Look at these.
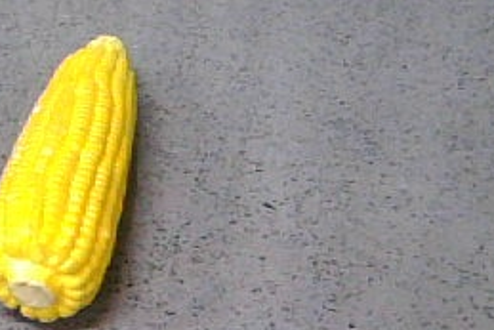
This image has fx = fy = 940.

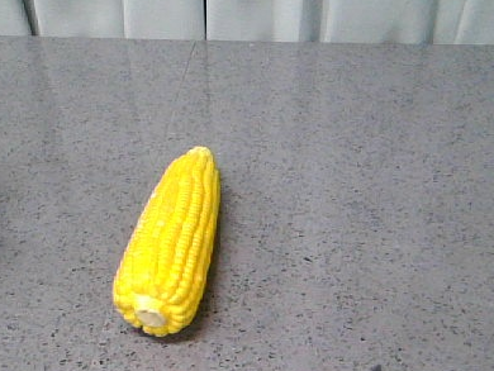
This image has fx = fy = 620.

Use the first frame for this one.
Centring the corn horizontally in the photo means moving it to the right.
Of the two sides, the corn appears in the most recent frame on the left.
